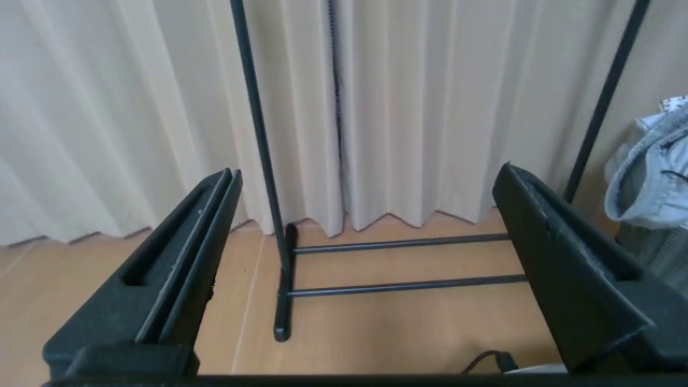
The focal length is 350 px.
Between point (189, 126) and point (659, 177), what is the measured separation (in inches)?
40.95

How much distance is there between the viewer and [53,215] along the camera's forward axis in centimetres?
116.0

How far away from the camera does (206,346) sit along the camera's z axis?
0.890 meters

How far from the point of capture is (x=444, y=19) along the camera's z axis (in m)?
0.833

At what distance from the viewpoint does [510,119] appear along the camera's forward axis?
3.303 feet

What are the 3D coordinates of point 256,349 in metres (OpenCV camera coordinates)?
(-0.218, 0.398, 0.876)

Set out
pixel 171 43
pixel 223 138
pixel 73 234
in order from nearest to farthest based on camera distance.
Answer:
pixel 171 43, pixel 223 138, pixel 73 234

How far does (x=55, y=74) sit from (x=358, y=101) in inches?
30.27

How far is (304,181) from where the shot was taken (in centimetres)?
111.6

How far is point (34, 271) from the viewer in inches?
45.13

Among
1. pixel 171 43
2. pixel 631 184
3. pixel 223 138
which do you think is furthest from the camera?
pixel 223 138

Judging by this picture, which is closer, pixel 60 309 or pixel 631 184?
pixel 631 184

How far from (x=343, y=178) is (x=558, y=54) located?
0.658 metres

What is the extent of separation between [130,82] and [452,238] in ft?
3.347

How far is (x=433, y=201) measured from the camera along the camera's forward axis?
114.2cm

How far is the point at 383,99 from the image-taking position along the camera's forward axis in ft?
3.137

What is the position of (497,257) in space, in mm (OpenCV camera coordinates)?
(467, 199, 1059)

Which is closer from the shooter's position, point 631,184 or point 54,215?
point 631,184

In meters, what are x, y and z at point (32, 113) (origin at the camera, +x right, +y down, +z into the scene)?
(-0.828, -0.209, 0.925)

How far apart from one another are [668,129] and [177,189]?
48.15 inches

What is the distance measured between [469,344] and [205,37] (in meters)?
0.985

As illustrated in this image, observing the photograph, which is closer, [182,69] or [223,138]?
[182,69]

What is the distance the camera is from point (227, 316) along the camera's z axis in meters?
0.960
